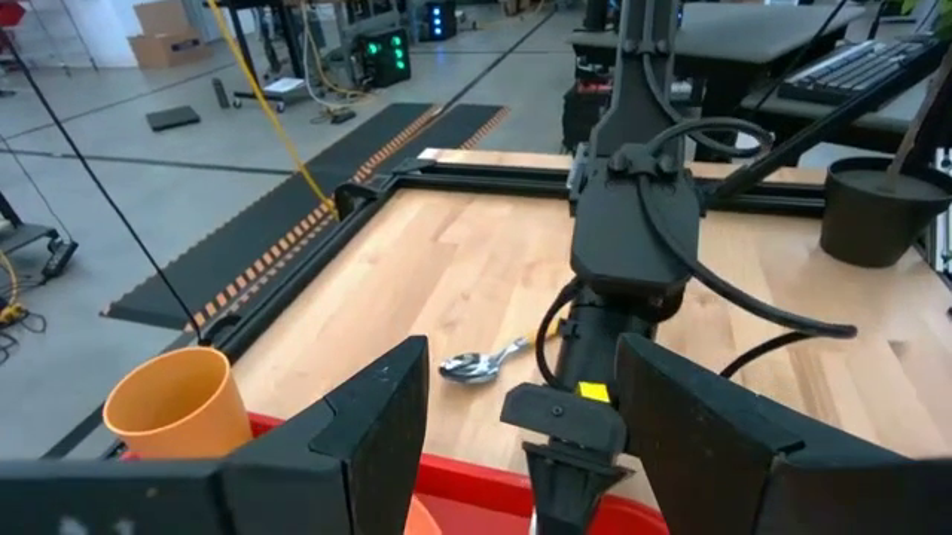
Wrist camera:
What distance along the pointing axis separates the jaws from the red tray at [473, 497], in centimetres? About 18.7 centimetres along the axis.
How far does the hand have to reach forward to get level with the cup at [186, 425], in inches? 6.3 inches from the fingertips.
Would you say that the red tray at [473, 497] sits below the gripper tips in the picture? Yes.
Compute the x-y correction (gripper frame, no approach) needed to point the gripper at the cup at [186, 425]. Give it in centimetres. You'd move 20.2 centimetres to the left and 14.5 centimetres down.
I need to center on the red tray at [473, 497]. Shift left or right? For the red tray at [473, 497], it's left.
